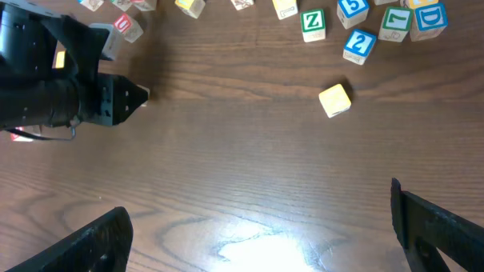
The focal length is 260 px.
<question>In top-left-origin pixel coordinates, is the y of the plain yellow cube located at (334, 100) minus the y of the block located at (362, 41) positive or negative?
A. positive
B. negative</question>
<answer>A</answer>
<question>Which is nearer to bumping into the bottom border of the picture: the block located at (362, 41) or the plain yellow cube located at (334, 100)?
A. the block
B. the plain yellow cube</question>
<answer>B</answer>
<question>Relative to the block located at (362, 41), is the camera's pointing error a leftward one?
A. yes
B. no</question>
<answer>A</answer>
<question>Which of the image's two halves, left or right, should you print if you want the block located at (362, 41) out of the print?
A. left
B. right</question>
<answer>A</answer>
